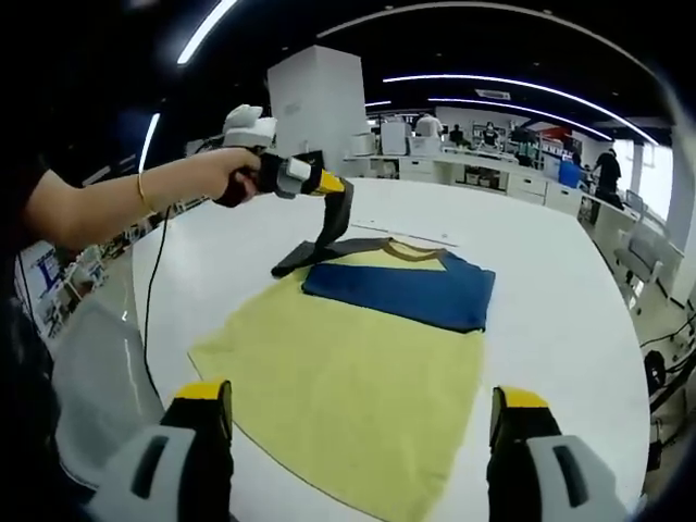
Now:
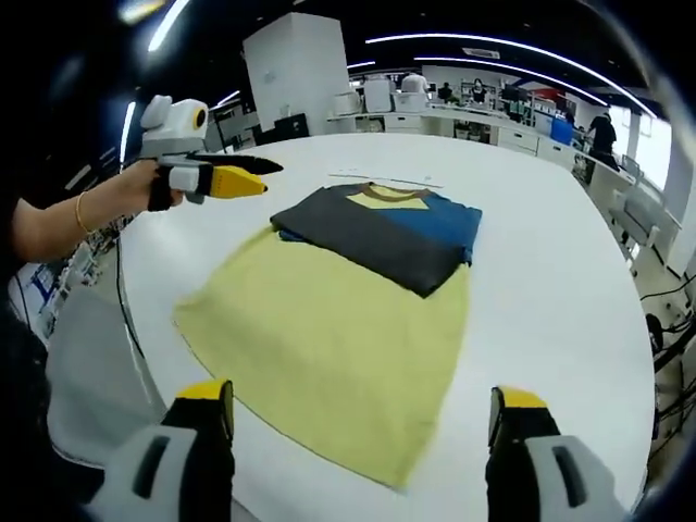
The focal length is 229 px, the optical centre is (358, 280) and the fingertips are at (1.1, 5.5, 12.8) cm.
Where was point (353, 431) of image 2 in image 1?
[371, 479]
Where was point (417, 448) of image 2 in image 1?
[430, 494]
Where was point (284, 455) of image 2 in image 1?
[301, 496]
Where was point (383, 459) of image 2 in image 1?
[397, 502]
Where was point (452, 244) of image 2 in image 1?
[468, 306]
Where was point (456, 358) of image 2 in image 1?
[468, 412]
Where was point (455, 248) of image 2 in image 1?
[470, 311]
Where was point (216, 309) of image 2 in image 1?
[235, 352]
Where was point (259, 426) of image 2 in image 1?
[277, 470]
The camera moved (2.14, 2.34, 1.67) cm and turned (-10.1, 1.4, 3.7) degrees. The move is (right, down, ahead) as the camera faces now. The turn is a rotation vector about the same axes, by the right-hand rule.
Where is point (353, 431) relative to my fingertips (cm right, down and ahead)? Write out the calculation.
In image 1: (371, 479)
Lens distortion: too large to triangulate
Depth by eye ~ 15.2 cm
Right of the camera ~ -0.3 cm
Down from the camera ~ 11.8 cm
Offset = (right, down, depth) - fingertips = (-0.3, 11.8, 15.2) - (1.1, 5.5, 12.8) = (-1.4, 6.3, 2.4) cm
Is that point where the fingertips would close? no
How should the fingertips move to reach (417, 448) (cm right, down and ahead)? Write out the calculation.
In image 1: (430, 494)
Lens distortion: too large to triangulate
Depth by eye ~ 13.5 cm
Right of the camera ~ 4.4 cm
Down from the camera ~ 12.6 cm
Offset = (right, down, depth) - fingertips = (4.4, 12.6, 13.5) - (1.1, 5.5, 12.8) = (3.3, 7.1, 0.7) cm
Is that point where the fingertips would close? no
